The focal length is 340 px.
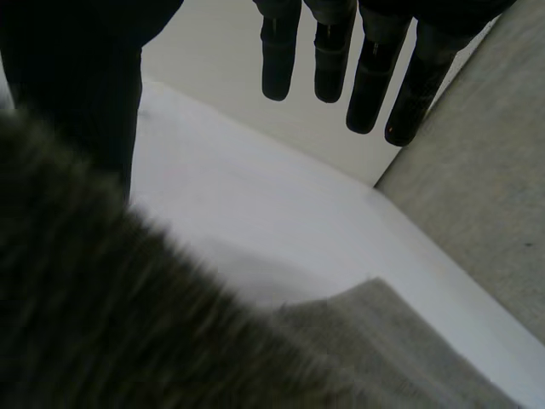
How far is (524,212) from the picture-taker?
21.41 inches

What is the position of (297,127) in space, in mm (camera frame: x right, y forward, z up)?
(60, 712, 157)

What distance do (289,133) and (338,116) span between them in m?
0.114

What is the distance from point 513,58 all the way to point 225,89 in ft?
1.848

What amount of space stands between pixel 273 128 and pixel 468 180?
15.63 inches

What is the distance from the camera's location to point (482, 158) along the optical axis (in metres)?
0.637

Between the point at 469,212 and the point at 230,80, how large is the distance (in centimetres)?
51.2

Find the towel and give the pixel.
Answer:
[103,282]

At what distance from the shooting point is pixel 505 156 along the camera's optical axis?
602mm

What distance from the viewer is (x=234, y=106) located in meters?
0.657

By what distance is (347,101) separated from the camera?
713 millimetres

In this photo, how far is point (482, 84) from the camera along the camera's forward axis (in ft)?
2.247

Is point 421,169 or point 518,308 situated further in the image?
point 421,169

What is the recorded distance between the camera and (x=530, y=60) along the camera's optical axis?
2.025 feet

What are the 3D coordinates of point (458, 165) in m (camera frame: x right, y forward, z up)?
(0.383, 0.676, 0.073)

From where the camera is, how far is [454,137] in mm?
704

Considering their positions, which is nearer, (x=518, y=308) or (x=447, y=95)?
(x=518, y=308)

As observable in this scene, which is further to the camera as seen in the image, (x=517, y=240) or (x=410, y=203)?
(x=410, y=203)
